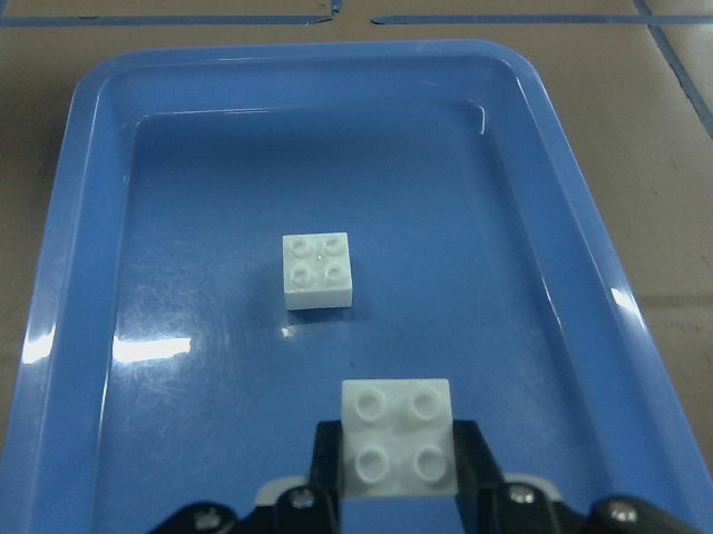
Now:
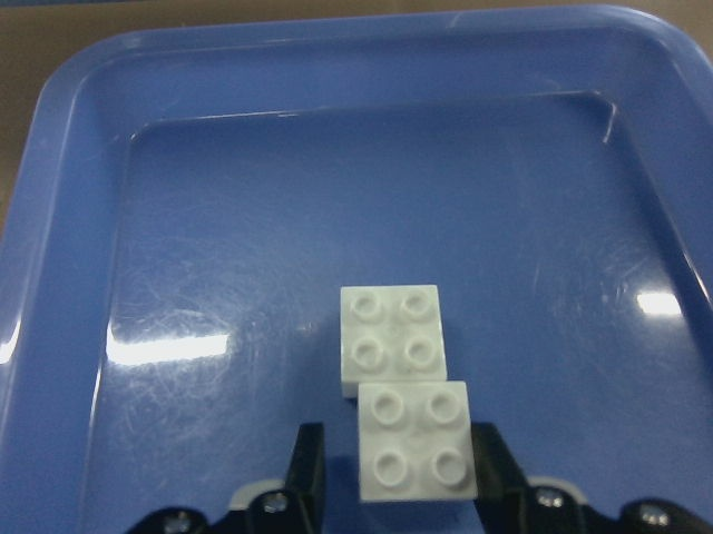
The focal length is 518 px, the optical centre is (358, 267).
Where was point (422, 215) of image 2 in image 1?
[345, 185]
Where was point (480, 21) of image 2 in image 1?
[390, 50]
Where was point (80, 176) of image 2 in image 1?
[106, 151]
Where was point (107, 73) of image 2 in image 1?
[121, 79]
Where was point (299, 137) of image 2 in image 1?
[260, 128]
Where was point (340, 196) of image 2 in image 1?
[288, 171]
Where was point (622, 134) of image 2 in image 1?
[490, 132]
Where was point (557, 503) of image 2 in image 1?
on the gripper
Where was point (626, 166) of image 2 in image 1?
[490, 155]
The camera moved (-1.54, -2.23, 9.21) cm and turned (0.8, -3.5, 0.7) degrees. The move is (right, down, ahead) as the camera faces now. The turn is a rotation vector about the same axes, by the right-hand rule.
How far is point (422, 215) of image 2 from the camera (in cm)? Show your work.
Match in image 1: (345, 185)
Lens distortion: small
Corrected for the turn = (345, 185) rotated by (-0.8, 3.5, -0.7) degrees = (376, 192)
Parallax in x = 376 - 422 = -46 px
Pixels from centre = 376 - 358 = 18 px
Depth = (focal length * move right - pixels from centre * move ahead) / parallax = (518 * (-1.54) - 18 * 9.21) / (-46) = (-797.72 - 165.78) / (-46) = -963.5 / (-46) = 20.9 cm
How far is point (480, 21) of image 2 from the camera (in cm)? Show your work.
Match in image 1: (390, 50)
Lens distortion: small
Corrected for the turn = (390, 50) rotated by (-0.8, 3.5, -0.7) degrees = (419, 57)
Parallax in x = 419 - 480 = -61 px
Pixels from centre = 419 - 358 = 61 px
Depth = (focal length * move right - pixels from centre * move ahead) / parallax = (518 * (-1.54) - 61 * 9.21) / (-61) = (-797.72 - 561.81) / (-61) = -1359.53 / (-61) = 22.3 cm
